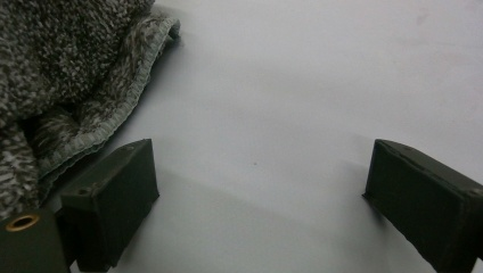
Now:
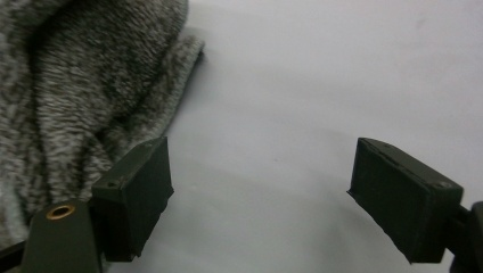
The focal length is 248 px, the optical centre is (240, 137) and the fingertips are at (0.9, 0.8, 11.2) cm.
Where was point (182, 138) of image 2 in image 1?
[148, 132]
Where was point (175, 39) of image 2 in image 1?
[142, 15]
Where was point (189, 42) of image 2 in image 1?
[159, 19]
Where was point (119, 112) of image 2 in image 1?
[64, 97]
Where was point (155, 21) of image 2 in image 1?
out of view
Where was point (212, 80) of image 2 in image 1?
[187, 67]
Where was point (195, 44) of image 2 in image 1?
[166, 22]
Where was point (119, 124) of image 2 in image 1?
[64, 112]
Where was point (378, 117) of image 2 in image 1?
[377, 118]
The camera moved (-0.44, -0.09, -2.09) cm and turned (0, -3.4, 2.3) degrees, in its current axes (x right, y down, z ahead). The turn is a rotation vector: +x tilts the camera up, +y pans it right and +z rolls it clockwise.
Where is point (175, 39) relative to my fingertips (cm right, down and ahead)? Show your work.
Same point in image 1: (142, 15)
Lens distortion: small
Corrected for the turn = (142, 15) rotated by (0, 3.4, -2.3) degrees = (154, 21)
Disparity in x = 154 - 175 = -21 px
Pixels from centre = 154 - 240 = -86 px
Depth = (focal length · move right - pixels from centre · move ahead) / disparity = (248 · (-0.44) - (-86) · (-2.09)) / (-21) = (-109.12 - 179.74) / (-21) = -288.86 / (-21) = 13.8 cm
Right of the camera = (x - centre x) · depth / focal length = (175 - 240) · 13.8 / 248 = -3.6 cm
Down from the camera = (y - centre y) · depth / focal length = (39 - 137) · 13.8 / 248 = -5.5 cm
From the fingertips = (right, down, depth) - fingertips = (-3.6, -5.5, 13.8) - (0.9, 0.8, 11.2) = (-4.5, -6.3, 2.6) cm
Between the fingers? no
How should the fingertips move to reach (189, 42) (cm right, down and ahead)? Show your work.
Same point in image 1: (159, 19)
Lens distortion: small
Corrected for the turn = (159, 19) rotated by (0, 3.4, -2.3) degrees = (170, 24)
Disparity in x = 170 - 189 = -19 px
Pixels from centre = 170 - 240 = -70 px
Depth = (focal length · move right - pixels from centre · move ahead) / disparity = (248 · (-0.44) - (-70) · (-2.09)) / (-19) = (-109.12 - 146.3) / (-19) = -255.42 / (-19) = 13.4 cm
Right of the camera = (x - centre x) · depth / focal length = (189 - 240) · 13.4 / 248 = -2.8 cm
Down from the camera = (y - centre y) · depth / focal length = (42 - 137) · 13.4 / 248 = -5.1 cm
From the fingertips = (right, down, depth) - fingertips = (-2.8, -5.1, 13.4) - (0.9, 0.8, 11.2) = (-3.7, -5.9, 2.2) cm
Between the fingers? no
